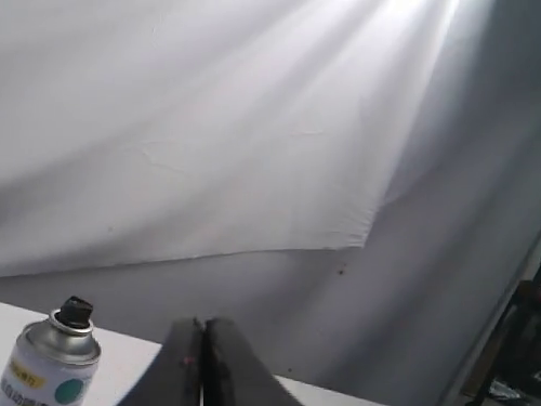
Prompt: Looking at this frame, should the TCP go left to align with the black nozzle at 75,313?
Response: Yes

Prompt: From fingertips to the spray can at 55,354, what's the distance?
Response: 10.1 inches

Prompt: Is the black nozzle at 75,313 beyond where the jaws end up after a 4 inches advance along their pointing direction?
Response: Yes

